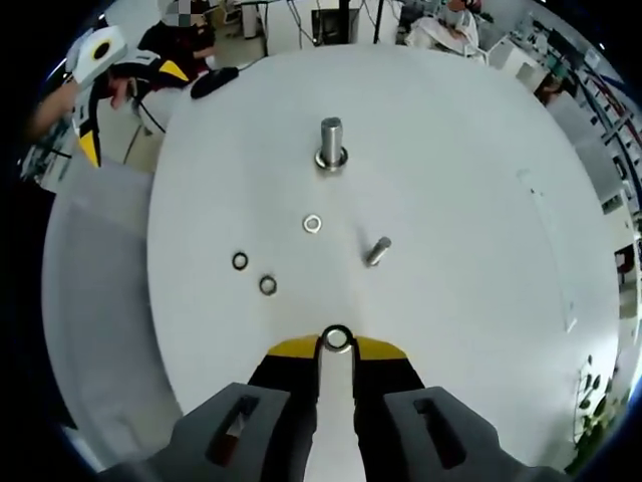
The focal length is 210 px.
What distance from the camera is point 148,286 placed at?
0.198 m

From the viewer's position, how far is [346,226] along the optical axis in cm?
21.0

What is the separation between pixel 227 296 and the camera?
0.193m

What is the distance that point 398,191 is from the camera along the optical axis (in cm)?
22.0

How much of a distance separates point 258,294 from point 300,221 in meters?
0.084

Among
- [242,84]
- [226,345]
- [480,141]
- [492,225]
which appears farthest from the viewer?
[242,84]

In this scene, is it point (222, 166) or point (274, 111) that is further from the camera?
point (274, 111)

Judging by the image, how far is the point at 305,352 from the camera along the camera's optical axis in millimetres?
85

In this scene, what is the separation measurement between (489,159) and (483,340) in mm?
259

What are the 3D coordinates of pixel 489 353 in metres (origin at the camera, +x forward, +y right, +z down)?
(0.166, 0.183, 0.123)

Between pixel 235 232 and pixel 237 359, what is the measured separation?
0.132 m

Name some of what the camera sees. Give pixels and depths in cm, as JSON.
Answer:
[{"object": "large bolt", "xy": [331, 145], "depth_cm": 18.6}, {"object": "small bolt", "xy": [378, 251], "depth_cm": 16.2}, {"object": "washer", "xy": [339, 330], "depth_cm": 12.7}]

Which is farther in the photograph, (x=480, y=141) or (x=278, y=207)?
(x=480, y=141)

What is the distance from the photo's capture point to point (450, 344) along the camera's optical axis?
174 millimetres

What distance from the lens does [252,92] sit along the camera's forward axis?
283 mm

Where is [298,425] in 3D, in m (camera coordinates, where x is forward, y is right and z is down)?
(0.049, -0.009, 0.056)

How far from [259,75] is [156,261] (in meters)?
0.374

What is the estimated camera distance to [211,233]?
0.212m
